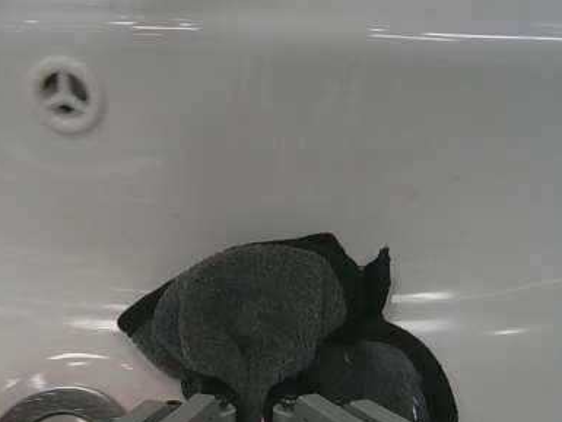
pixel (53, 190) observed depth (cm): 25
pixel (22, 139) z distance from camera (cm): 24
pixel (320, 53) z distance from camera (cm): 22
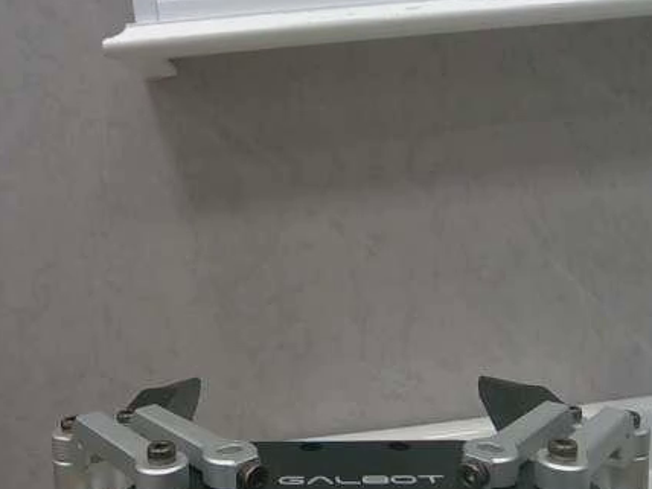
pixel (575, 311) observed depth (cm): 61
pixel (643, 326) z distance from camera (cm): 62
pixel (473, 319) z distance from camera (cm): 60
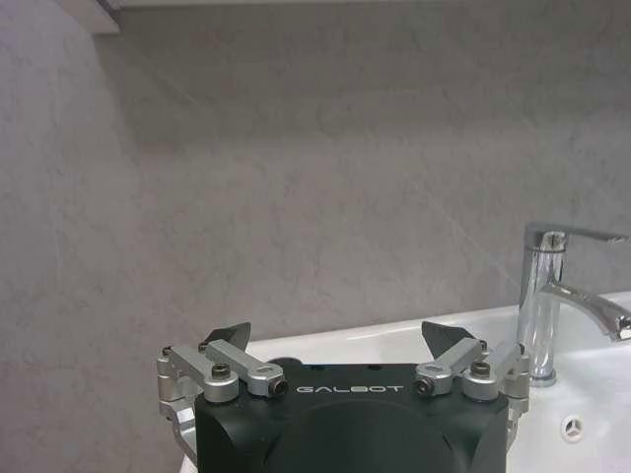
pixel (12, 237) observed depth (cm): 44
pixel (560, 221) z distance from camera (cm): 53
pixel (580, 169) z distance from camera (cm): 52
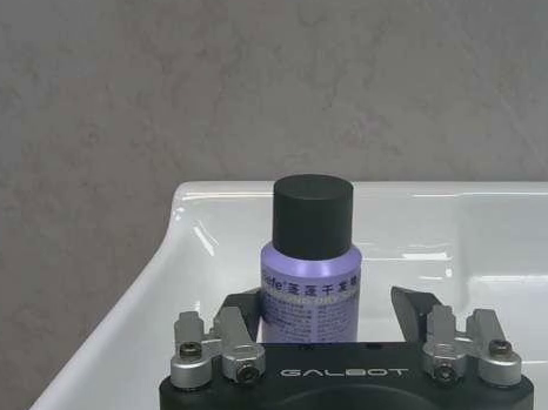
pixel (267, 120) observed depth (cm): 36
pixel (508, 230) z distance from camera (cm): 33
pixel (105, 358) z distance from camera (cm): 23
